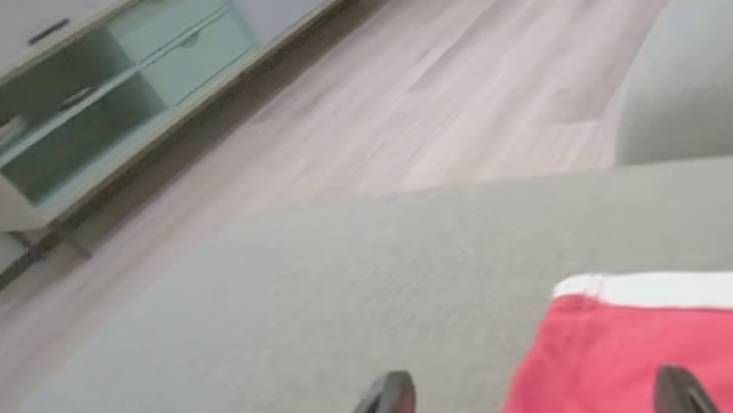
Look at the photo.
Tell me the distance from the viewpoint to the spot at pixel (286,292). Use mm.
around 427 mm
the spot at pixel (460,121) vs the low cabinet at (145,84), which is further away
the low cabinet at (145,84)
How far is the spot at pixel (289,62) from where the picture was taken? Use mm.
around 2990 mm
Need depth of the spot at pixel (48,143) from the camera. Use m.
around 2.103 m
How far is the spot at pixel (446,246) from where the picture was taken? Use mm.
around 372 mm
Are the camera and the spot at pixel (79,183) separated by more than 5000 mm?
nope
